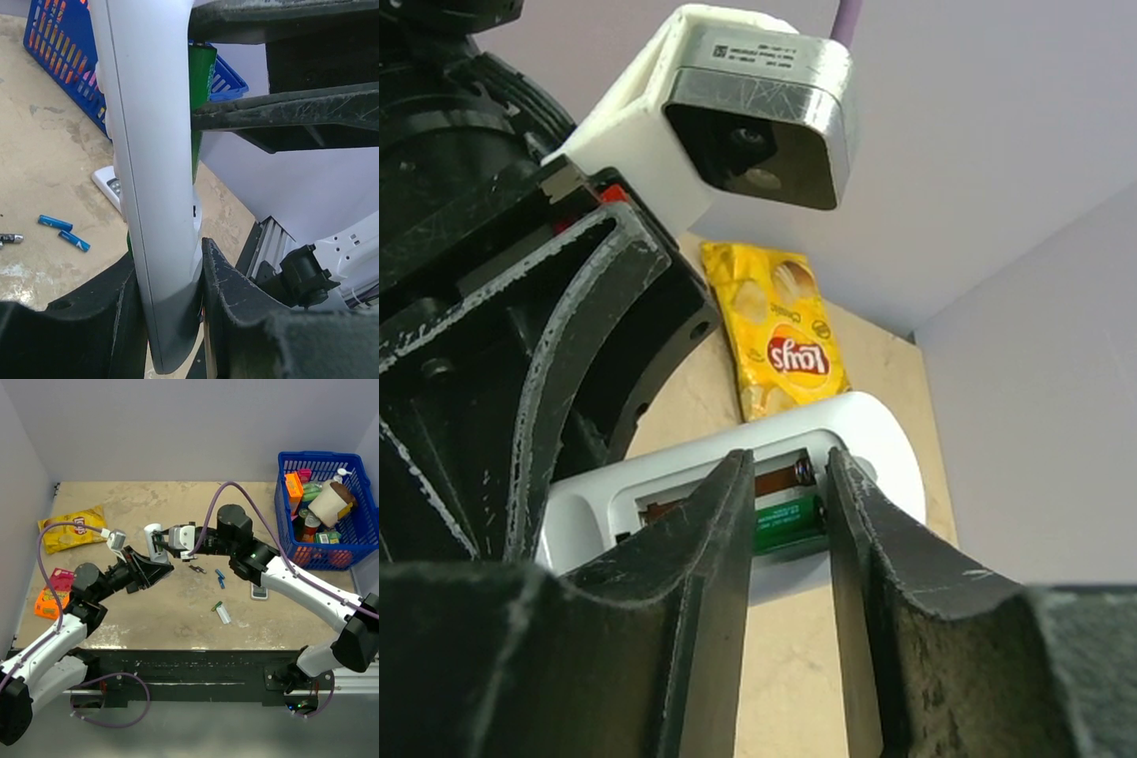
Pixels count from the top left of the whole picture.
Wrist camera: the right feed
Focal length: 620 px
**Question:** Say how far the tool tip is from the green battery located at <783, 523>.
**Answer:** 1.5 centimetres

